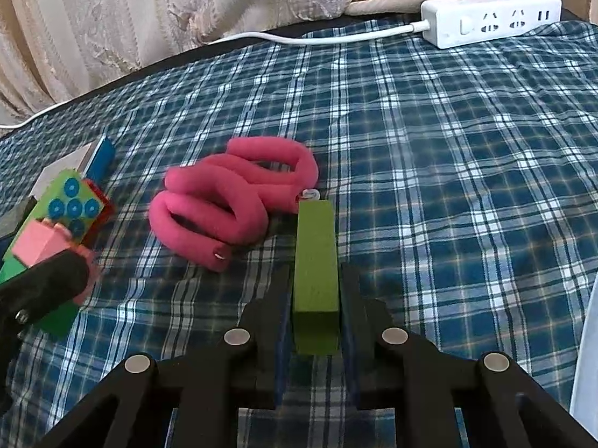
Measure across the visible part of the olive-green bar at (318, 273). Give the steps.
True size ≈ 1.5 cm
Edge pixels: (293, 273), (338, 273)
Apparent size = 338 - 293 = 45 px
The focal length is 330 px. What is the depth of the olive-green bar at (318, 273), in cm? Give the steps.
Depth = focal length · true size / apparent size = 330 · 1.5 / 45 = 11.0 cm
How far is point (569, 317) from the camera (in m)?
0.106
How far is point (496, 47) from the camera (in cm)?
27.6
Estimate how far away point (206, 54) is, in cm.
40.2
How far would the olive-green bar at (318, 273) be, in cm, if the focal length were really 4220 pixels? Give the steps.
Depth = focal length · true size / apparent size = 4220 · 1.5 / 45 = 140.7 cm
